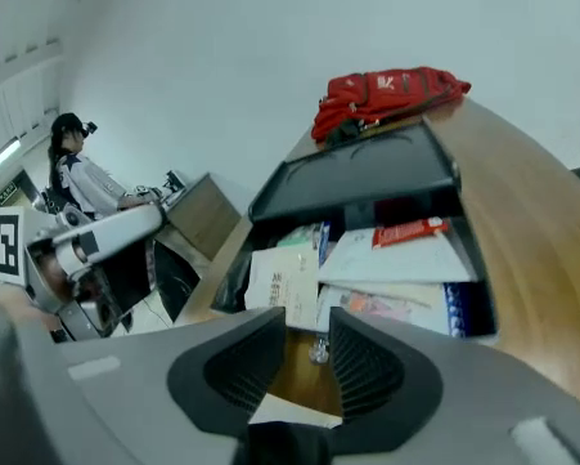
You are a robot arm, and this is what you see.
the small metal knob located at x=318, y=347 distance from viewpoint: 16.6 cm
measured depth of point x=244, y=59: 74.1 cm
farther-by point x=251, y=242 vs point x=338, y=191: 5.0 cm
depth at point x=333, y=275: 17.9 cm
point x=246, y=326 depth from viewpoint: 8.6 cm
